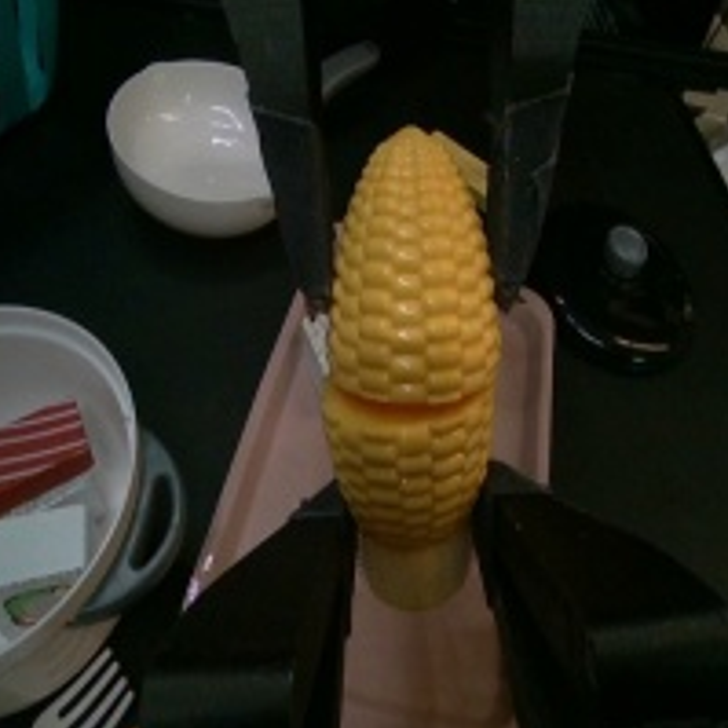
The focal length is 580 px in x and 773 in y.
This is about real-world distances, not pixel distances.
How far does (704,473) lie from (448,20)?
360 mm

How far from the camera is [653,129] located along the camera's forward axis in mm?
478

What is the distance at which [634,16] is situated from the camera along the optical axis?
560mm

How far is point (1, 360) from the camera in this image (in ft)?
0.828

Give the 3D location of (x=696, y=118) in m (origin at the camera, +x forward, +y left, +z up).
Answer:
(0.506, -0.302, 0.167)

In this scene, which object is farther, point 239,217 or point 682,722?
point 239,217

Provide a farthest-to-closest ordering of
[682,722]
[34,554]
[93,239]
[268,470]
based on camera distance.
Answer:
[93,239] → [268,470] → [34,554] → [682,722]

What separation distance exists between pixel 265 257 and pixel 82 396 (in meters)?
0.131

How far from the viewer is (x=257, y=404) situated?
0.963ft

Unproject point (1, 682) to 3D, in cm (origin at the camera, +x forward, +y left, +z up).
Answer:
(19.5, 12.1, -8.0)

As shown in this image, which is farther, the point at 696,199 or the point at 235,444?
the point at 696,199

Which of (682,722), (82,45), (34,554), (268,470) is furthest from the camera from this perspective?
(82,45)

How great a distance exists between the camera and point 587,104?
0.485 metres

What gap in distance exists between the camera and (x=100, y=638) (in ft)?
0.743

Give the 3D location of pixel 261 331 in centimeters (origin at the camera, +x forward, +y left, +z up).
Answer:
(32.7, 5.7, 1.4)

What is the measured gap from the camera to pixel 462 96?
46.5cm

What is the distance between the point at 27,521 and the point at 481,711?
0.190 m

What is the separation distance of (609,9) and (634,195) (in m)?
0.216

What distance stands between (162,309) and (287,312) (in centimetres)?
6.8

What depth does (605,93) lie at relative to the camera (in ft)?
1.631

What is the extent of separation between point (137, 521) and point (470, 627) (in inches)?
5.68

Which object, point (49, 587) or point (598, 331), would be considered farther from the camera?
point (598, 331)

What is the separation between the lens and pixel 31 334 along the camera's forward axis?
251 millimetres
